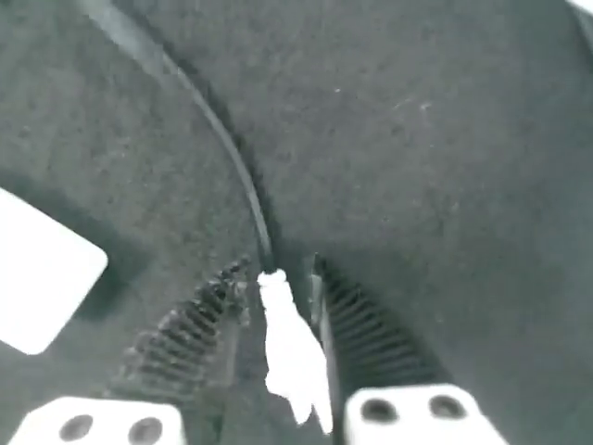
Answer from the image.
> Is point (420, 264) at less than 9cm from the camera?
No
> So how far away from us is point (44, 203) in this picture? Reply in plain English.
From the viewpoint of this photo, point (44, 203) is 12.7cm away.
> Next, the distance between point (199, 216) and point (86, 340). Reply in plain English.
Point (86, 340) lies at a distance from point (199, 216) of about 5.8cm.
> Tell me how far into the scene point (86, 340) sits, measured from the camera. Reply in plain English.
Judging by eye, point (86, 340) is 14.1cm from the camera.
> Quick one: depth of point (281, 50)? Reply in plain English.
The image puts point (281, 50) at a depth of 12.0cm.
